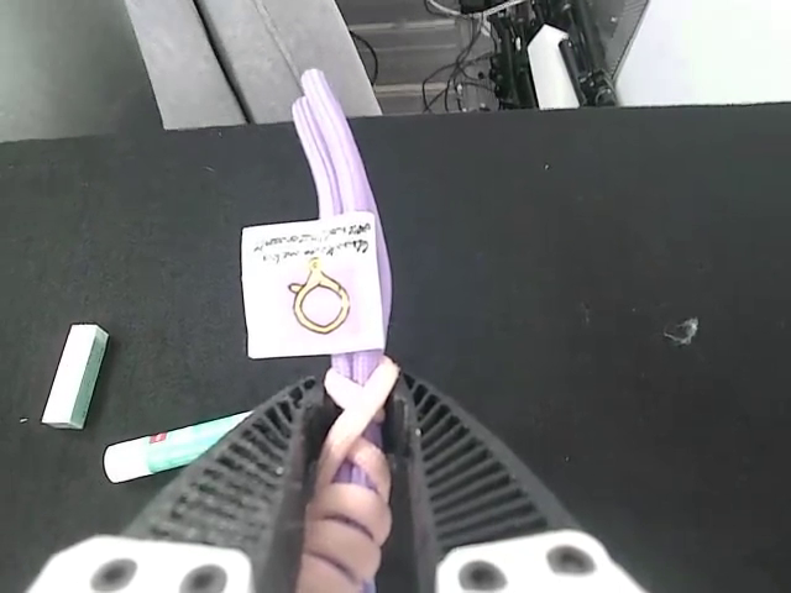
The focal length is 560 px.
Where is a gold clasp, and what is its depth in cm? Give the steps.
Position in the image: (317, 278)
Edge pixels: (296, 317), (336, 283)
Apparent size = √((336 - 296)² + (317 - 283)²) = 52 px
Physical size ≈ 1.3 cm
Depth = focal length · physical size / apparent size = 560 · 1.3 / 52 = 14.0 cm
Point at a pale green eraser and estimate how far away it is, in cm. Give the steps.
Position in the image: (69, 394)
Edge pixels: (61, 426), (93, 325)
Apparent size = √((93 - 61)² + (426 - 325)²) = 106 px
Physical size ≈ 6.1 cm
Depth = focal length · physical size / apparent size = 560 · 6.1 / 106 = 32.2 cm
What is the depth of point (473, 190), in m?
0.381
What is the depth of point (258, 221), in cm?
38.4
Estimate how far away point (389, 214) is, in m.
0.379
